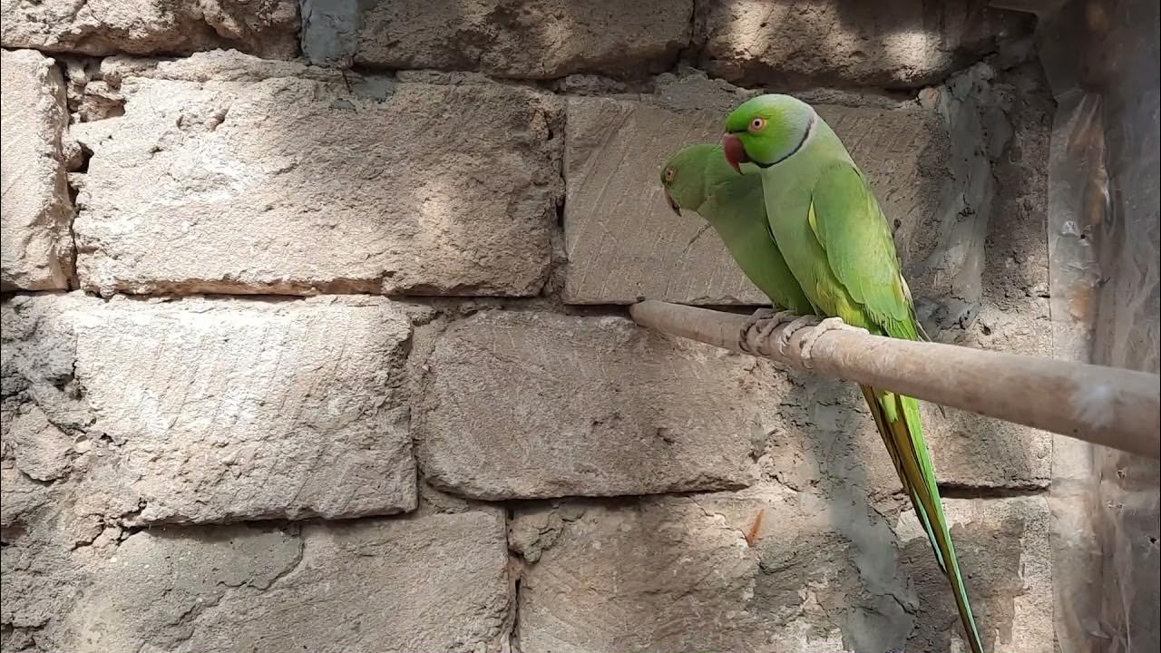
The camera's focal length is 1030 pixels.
How far away from the viewer does the tan brick at (315, 182) sit?
Answer: 0.737 m
What's the distance to the green parrot at (733, 221) from the camera position?
Answer: 0.721 m
Work out how long the tan brick at (315, 182) is.
Answer: 0.340 m
